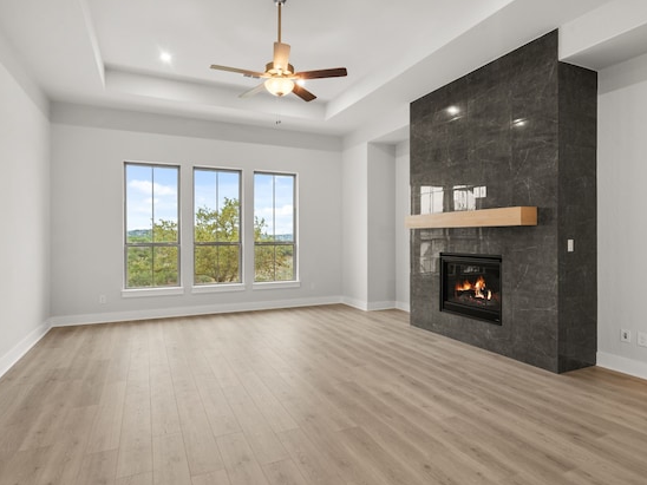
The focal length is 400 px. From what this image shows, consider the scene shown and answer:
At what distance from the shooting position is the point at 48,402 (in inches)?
112

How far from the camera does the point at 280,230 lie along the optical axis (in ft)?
22.4

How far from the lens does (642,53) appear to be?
3.42 m

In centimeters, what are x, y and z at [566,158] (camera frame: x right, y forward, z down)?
(214, 357, -74)

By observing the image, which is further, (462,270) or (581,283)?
(462,270)

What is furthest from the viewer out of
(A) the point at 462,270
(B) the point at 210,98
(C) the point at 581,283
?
(B) the point at 210,98

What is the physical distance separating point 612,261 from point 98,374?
4.71 meters

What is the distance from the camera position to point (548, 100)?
141 inches

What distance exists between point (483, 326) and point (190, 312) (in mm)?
4157

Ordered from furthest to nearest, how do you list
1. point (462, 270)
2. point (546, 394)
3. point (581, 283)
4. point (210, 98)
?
1. point (210, 98)
2. point (462, 270)
3. point (581, 283)
4. point (546, 394)

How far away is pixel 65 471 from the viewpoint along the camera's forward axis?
6.52ft

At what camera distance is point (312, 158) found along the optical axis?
275 inches

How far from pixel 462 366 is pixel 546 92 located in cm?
259

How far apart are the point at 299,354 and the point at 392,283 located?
3.05 metres

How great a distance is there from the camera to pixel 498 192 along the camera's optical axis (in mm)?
4060

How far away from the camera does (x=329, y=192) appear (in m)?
7.15

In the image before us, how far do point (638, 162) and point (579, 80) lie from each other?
88 cm

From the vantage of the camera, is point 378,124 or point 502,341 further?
point 378,124

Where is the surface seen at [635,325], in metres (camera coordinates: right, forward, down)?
(2.68, 3.50, 0.71)

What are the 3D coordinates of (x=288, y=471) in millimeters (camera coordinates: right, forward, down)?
(-181, 2026, 1174)

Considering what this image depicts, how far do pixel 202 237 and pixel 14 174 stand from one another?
2.73 m

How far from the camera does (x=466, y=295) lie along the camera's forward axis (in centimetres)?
459

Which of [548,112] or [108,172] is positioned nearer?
[548,112]
